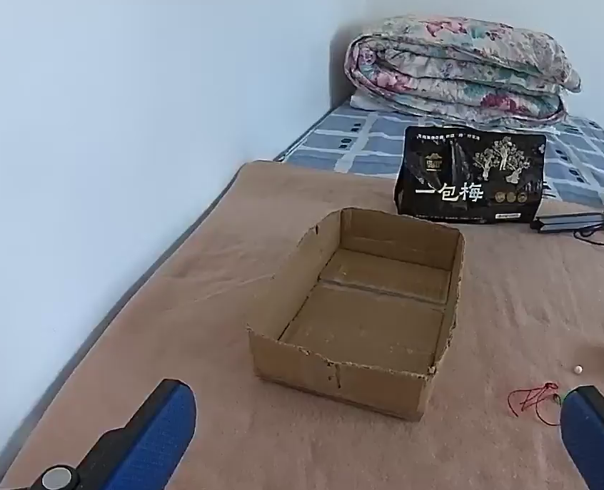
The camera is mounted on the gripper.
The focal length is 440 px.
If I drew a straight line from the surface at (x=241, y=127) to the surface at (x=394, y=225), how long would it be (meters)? 0.39
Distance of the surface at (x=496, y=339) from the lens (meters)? 0.44
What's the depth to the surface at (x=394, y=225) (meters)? 0.56
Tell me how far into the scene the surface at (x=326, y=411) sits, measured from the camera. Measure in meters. 0.37
